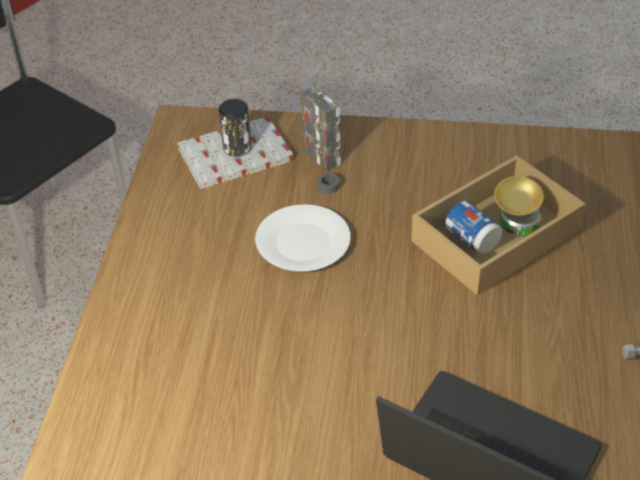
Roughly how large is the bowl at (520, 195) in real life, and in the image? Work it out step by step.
Actual size ≈ 10.0 cm
Endpoints: (494, 195), (542, 195)
Size in the image = 542 − 494 = 48 px
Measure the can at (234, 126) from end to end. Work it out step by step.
Actual size ≈ 13.3 cm
Endpoints: (232, 99), (237, 156)
Size in the image = √((237 − 232)² + (156 − 99)²) = 57 px
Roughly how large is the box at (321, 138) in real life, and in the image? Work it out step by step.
Actual size ≈ 18.0 cm
Endpoints: (319, 90), (323, 167)
Size in the image = √((323 − 319)² + (167 − 90)²) = 77 px
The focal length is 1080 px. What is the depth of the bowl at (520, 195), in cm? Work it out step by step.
Depth = focal length × actual size ÷ size in the image = 1080 × 10.0 ÷ 48 = 225.0 cm
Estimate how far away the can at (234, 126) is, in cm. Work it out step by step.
Depth = focal length × actual size ÷ size in the image = 1080 × 13.3 ÷ 57 = 252.0 cm
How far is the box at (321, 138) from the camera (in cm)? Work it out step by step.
Depth = focal length × actual size ÷ size in the image = 1080 × 18.0 ÷ 77 = 252.5 cm
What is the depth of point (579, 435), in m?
1.904
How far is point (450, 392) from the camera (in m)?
1.978
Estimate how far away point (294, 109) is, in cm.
396.8
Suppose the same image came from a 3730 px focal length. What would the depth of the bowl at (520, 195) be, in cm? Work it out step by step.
Depth = focal length × actual size ÷ size in the image = 3730 × 10.0 ÷ 48 = 777.1 cm
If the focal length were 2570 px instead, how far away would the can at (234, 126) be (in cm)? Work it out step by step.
Depth = focal length × actual size ÷ size in the image = 2570 × 13.3 ÷ 57 = 599.7 cm
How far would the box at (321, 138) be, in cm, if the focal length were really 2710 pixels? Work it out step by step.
Depth = focal length × actual size ÷ size in the image = 2710 × 18.0 ÷ 77 = 633.5 cm
